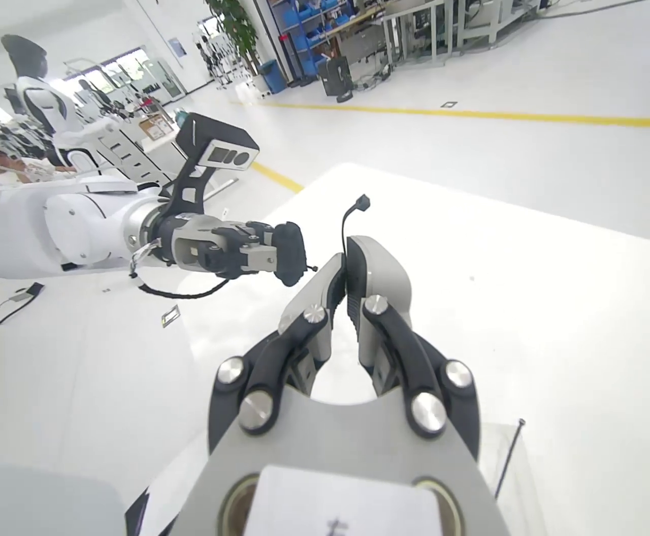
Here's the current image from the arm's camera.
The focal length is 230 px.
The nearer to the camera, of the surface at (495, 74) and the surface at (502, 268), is the surface at (502, 268).
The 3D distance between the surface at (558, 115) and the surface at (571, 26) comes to 2.0 m.
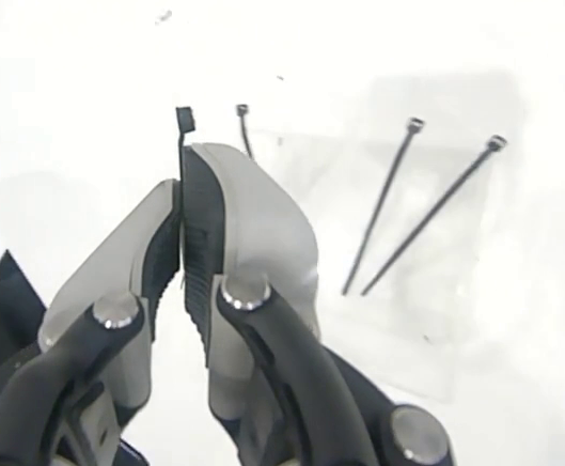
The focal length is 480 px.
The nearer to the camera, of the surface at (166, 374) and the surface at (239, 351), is the surface at (239, 351).
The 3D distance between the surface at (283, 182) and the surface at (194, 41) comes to 0.1 m.
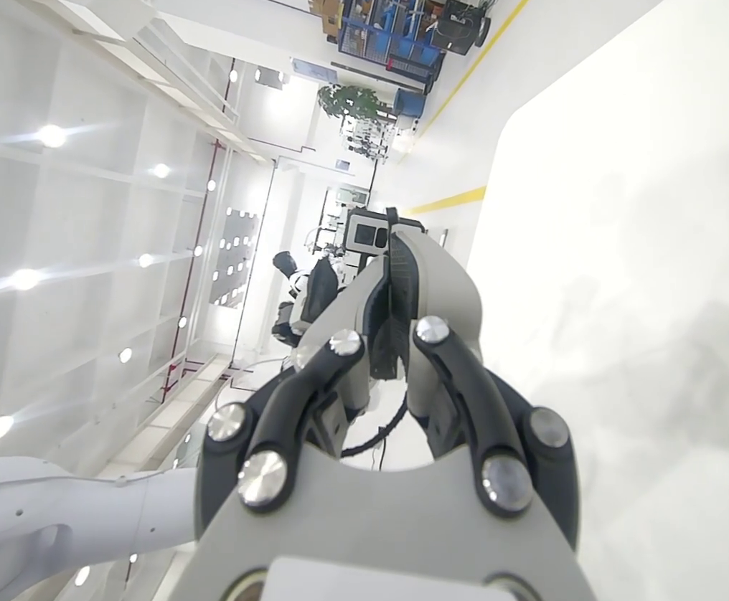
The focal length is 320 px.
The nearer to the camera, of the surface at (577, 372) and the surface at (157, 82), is the surface at (577, 372).
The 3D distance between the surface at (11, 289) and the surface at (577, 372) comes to 5.5 m.
